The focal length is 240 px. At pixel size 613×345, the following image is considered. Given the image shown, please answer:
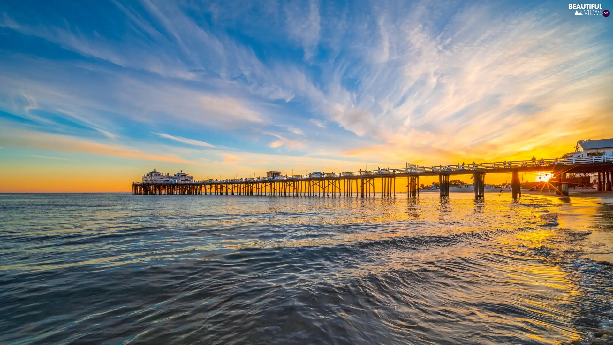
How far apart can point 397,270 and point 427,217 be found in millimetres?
12425

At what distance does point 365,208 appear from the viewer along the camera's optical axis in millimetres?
27203

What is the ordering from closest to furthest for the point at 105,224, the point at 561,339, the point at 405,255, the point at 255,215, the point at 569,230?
the point at 561,339
the point at 405,255
the point at 569,230
the point at 105,224
the point at 255,215

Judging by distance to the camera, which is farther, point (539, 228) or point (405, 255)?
point (539, 228)

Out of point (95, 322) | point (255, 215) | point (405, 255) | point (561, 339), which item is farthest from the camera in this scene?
point (255, 215)

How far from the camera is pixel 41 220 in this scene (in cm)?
1741

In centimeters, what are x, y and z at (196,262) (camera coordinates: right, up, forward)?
(-318, -259, 690)

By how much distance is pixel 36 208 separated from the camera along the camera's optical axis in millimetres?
29984

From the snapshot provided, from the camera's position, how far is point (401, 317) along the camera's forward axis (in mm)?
3883

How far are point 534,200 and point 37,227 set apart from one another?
51.3m

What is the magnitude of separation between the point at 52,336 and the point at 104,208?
33.0 m

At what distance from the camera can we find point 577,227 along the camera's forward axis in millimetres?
11117

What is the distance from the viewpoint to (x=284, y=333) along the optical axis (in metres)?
3.48

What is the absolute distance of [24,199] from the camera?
204ft

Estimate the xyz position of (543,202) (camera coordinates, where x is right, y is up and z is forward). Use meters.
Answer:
(28.88, -3.64, 29.12)

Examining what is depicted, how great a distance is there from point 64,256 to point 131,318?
20.4 feet

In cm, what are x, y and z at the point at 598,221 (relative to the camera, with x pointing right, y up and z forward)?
(1500, -250, 1228)

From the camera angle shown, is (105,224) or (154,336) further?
(105,224)

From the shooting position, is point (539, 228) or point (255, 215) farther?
point (255, 215)

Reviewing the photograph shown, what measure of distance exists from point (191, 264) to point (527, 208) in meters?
28.3

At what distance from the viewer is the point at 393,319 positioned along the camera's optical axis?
384 centimetres

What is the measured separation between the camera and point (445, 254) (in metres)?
7.58

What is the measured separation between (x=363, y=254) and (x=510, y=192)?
3638 inches
